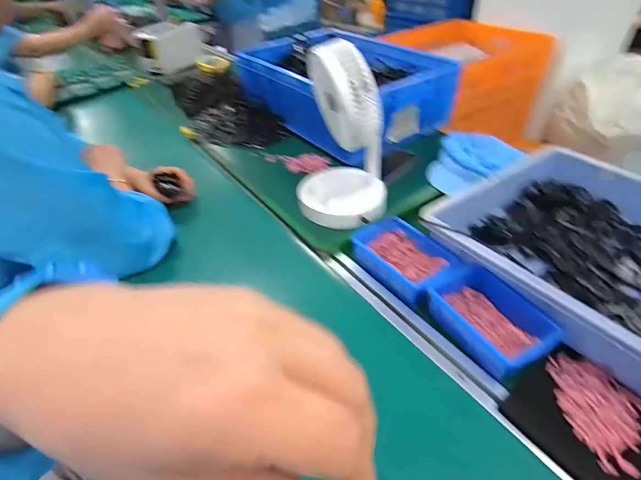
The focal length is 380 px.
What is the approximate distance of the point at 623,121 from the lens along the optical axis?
1.24 meters

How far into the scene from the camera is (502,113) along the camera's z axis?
51.94 inches

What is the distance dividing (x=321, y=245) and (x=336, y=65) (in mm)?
280

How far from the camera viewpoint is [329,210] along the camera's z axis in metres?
0.68

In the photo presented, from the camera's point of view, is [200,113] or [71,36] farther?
[71,36]

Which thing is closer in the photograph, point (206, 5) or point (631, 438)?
point (631, 438)

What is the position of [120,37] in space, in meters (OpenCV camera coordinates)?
(-0.905, -0.917, 1.730)

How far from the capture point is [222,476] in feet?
0.39

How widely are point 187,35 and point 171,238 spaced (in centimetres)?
113.3

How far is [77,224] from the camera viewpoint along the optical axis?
55.6cm

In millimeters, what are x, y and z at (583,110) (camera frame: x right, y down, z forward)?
(927, -457, 1350)

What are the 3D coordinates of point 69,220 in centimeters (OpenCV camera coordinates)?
(-36.0, -2.8, 54.8)

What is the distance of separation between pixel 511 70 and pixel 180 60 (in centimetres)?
118.9

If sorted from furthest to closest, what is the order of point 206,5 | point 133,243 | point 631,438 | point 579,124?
point 206,5 > point 579,124 > point 133,243 > point 631,438

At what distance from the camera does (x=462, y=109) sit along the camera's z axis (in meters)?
1.30

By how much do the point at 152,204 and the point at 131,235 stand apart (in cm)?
6.5

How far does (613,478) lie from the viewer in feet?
1.22

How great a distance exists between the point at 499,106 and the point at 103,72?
140.2 cm

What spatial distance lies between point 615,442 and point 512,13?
77.26 inches

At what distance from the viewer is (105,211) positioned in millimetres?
574

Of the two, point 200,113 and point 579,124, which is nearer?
point 200,113

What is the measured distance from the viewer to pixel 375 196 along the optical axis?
0.69 metres

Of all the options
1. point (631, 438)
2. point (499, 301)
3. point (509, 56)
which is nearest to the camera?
point (631, 438)
